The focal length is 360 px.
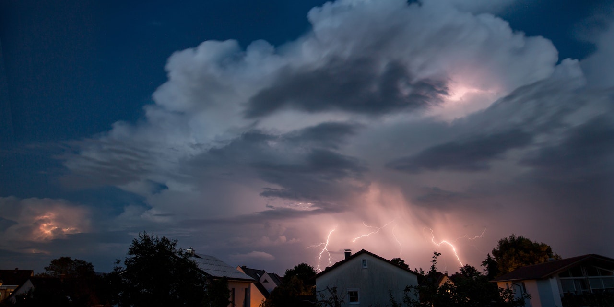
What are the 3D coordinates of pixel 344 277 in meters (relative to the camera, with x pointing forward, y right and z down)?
(36.09, 3.79, 12.52)

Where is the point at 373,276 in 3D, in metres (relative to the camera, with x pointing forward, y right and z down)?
(35.69, 6.65, 12.23)

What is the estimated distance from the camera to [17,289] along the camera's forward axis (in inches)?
2074

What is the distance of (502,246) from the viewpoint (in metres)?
67.1

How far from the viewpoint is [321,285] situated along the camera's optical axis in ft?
120

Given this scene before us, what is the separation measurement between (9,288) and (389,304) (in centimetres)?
6721

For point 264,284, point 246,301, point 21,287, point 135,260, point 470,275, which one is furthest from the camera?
point 264,284

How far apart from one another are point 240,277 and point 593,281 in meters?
31.6

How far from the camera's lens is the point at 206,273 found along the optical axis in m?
30.0

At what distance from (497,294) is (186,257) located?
12005 mm

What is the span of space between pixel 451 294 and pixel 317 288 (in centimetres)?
2897

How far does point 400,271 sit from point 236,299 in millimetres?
16265

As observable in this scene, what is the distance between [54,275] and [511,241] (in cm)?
8311

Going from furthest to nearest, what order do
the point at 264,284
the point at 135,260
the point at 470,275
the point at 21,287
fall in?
1. the point at 264,284
2. the point at 21,287
3. the point at 135,260
4. the point at 470,275

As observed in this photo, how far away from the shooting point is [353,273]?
36.1 m

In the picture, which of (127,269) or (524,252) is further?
(524,252)

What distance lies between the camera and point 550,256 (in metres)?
59.7

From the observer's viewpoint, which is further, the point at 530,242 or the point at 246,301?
the point at 530,242

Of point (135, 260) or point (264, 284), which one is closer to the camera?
point (135, 260)

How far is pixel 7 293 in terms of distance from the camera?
58719mm

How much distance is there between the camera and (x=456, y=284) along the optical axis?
1052cm

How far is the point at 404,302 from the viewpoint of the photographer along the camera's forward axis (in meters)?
13.1

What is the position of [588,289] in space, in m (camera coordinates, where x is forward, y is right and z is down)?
(30.61, 24.03, 11.60)
